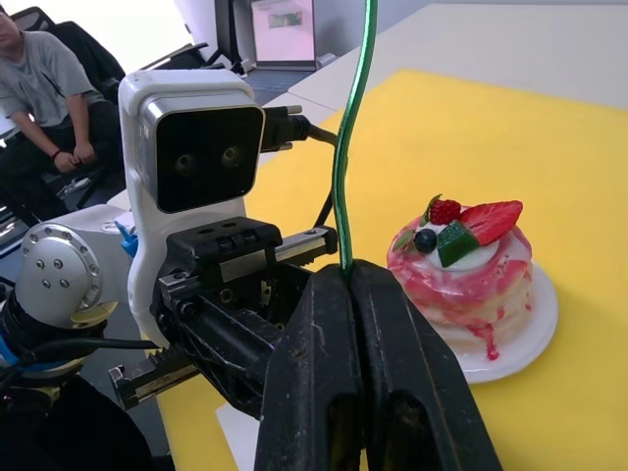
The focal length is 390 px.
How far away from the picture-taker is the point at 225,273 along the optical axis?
0.14m

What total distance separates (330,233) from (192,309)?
0.243 feet

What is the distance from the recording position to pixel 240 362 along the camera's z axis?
0.10 metres

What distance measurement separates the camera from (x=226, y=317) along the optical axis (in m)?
0.12

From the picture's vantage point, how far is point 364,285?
80 mm

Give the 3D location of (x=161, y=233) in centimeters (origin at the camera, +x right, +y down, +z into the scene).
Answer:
(-6.2, 0.0, 15.7)

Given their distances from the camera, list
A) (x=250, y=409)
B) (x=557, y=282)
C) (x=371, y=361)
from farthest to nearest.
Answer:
(x=557, y=282)
(x=250, y=409)
(x=371, y=361)

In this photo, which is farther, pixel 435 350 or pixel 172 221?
pixel 172 221

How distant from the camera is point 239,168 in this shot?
151mm

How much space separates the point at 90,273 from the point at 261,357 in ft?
0.55

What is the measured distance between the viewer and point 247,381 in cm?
9.5

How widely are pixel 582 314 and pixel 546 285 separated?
31 millimetres

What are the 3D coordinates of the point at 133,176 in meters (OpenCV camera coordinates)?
(-0.068, -0.022, 0.146)

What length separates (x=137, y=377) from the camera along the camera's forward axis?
132 millimetres

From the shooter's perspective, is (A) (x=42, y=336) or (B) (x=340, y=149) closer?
(B) (x=340, y=149)

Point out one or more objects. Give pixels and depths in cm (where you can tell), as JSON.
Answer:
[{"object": "pink cake", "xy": [461, 264], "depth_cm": 22.0}, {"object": "person", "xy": [44, 88]}]

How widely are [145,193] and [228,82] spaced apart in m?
0.05

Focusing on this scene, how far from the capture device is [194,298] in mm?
132
